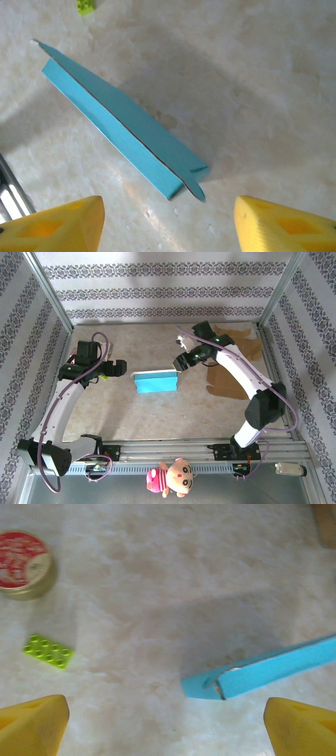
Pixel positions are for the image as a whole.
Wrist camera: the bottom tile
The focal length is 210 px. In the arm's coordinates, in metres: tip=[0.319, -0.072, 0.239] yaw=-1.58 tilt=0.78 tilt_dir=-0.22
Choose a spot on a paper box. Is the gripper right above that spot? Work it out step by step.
Paper box: at (262, 669)
Spot straight below the gripper: (133, 698)
Offset right in the image ≈ 0.115 m
Offset up in the image ≈ 0.030 m
Image right, in the arm's axes = (cos(yaw), sin(yaw)) = (cos(-1.58), sin(-1.58)) = (-0.009, -1.000)
Image up, in the arm's axes = (-sin(yaw), cos(yaw)) = (1.000, -0.009)
Move = offset right × image right + offset up × image up = 0.115 × (-0.009, -1.000) + 0.030 × (1.000, -0.009) = (0.029, -0.115) m
Goal = tip + move = (0.319, -0.072) + (0.029, -0.115) = (0.348, -0.187) m
Distance to move = √(0.029² + (-0.115)²) = 0.119 m
Lined up (within 0.02 m)? 0.119 ≥ 0.02, so no
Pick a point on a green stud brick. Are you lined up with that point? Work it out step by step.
Green stud brick: at (47, 651)
Spot straight below the gripper: (133, 698)
Offset right in the image ≈ -0.126 m
Offset up in the image ≈ 0.062 m
Image right, in the arm's axes = (cos(yaw), sin(yaw)) = (cos(-1.58), sin(-1.58)) = (-0.009, -1.000)
Image up, in the arm's axes = (-sin(yaw), cos(yaw)) = (1.000, -0.009)
Move = offset right × image right + offset up × image up = -0.126 × (-0.009, -1.000) + 0.062 × (1.000, -0.009) = (0.063, 0.125) m
Goal = tip + move = (0.319, -0.072) + (0.063, 0.125) = (0.382, 0.053) m
Distance to move = √(0.063² + 0.125²) = 0.140 m
Lined up (within 0.02 m)? 0.140 ≥ 0.02, so no
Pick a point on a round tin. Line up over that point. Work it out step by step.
Round tin: at (23, 565)
Spot straight below the gripper: (133, 698)
Offset right in the image ≈ -0.167 m
Offset up in the image ≈ 0.178 m
Image right, in the arm's axes = (cos(yaw), sin(yaw)) = (cos(-1.58), sin(-1.58)) = (-0.009, -1.000)
Image up, in the arm's axes = (-sin(yaw), cos(yaw)) = (1.000, -0.009)
Move = offset right × image right + offset up × image up = -0.167 × (-0.009, -1.000) + 0.178 × (1.000, -0.009) = (0.180, 0.165) m
Goal = tip + move = (0.319, -0.072) + (0.180, 0.165) = (0.499, 0.093) m
Distance to move = √(0.180² + 0.165²) = 0.244 m
Lined up before moving (within 0.02 m)? 0.244 ≥ 0.02, so no
